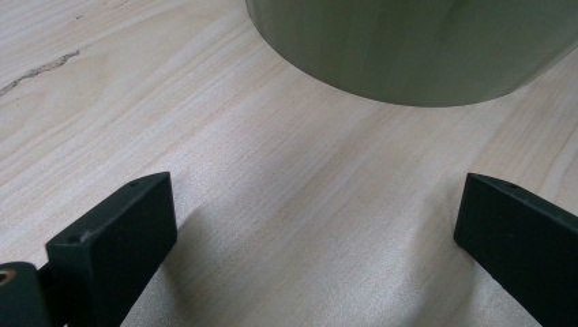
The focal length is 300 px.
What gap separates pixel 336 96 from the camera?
12.4 cm

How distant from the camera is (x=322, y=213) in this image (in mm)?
101

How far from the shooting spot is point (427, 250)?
96 millimetres

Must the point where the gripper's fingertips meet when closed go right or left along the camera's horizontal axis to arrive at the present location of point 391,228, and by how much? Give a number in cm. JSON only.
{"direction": "right", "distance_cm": 2.5}

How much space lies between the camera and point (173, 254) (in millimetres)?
95

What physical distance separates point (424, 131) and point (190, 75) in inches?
3.96

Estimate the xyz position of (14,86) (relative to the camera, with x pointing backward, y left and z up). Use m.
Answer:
(-0.126, 0.118, 0.033)

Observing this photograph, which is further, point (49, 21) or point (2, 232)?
point (49, 21)

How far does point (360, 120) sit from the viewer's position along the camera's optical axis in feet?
0.388

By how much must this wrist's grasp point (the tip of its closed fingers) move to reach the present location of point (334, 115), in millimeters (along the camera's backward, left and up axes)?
(-6, -9, 27)

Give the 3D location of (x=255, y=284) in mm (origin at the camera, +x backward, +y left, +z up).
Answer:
(-91, 10, -37)

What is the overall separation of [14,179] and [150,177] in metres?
0.068

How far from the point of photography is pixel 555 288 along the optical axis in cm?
6.1

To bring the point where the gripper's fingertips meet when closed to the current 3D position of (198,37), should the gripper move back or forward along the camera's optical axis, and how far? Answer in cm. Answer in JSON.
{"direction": "forward", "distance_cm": 2.6}

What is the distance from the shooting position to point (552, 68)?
13.1cm

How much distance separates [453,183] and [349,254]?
47 millimetres

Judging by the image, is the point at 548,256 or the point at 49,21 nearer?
the point at 548,256

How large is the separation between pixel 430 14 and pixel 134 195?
9.1 centimetres

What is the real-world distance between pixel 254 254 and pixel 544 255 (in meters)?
0.074

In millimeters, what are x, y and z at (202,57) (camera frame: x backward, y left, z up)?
(-133, 39, 48)

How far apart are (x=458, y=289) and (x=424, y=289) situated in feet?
0.035

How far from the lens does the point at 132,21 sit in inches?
5.69

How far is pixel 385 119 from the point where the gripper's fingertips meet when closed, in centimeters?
3.9

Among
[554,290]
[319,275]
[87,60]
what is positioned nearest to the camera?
[554,290]

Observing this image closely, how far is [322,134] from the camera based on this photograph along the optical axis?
0.115 meters

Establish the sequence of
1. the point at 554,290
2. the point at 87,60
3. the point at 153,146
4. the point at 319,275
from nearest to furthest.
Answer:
the point at 554,290
the point at 319,275
the point at 153,146
the point at 87,60

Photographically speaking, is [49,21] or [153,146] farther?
[49,21]
